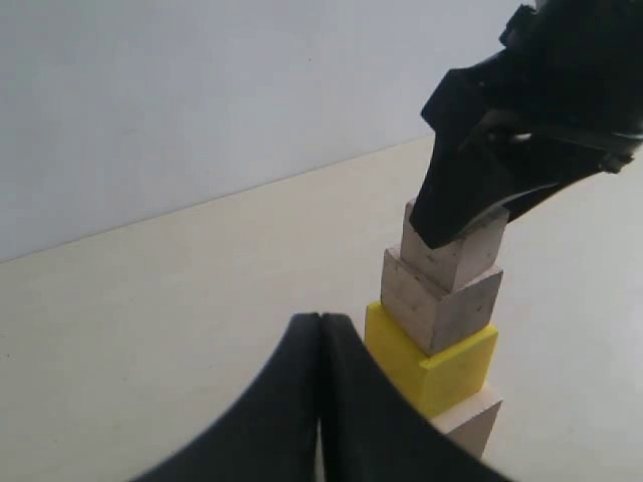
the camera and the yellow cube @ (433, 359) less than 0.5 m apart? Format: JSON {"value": true}
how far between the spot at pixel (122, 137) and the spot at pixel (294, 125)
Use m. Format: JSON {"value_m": 0.229}
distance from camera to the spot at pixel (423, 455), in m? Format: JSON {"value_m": 0.064}
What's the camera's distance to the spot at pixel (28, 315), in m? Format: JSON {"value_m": 0.524}
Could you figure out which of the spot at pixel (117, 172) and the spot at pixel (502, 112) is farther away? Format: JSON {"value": "spot at pixel (117, 172)"}
